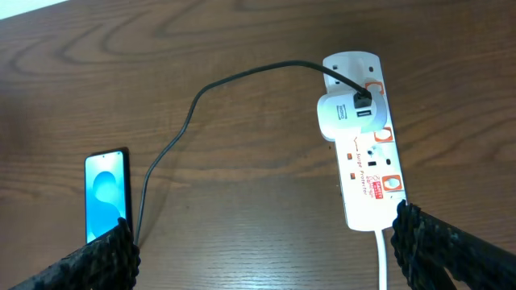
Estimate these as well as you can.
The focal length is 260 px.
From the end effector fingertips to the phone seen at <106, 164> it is 371 mm.
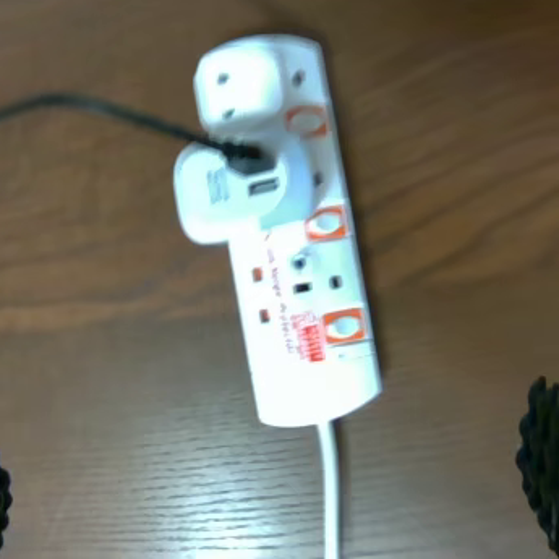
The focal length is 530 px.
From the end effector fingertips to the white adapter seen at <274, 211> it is 162 mm.
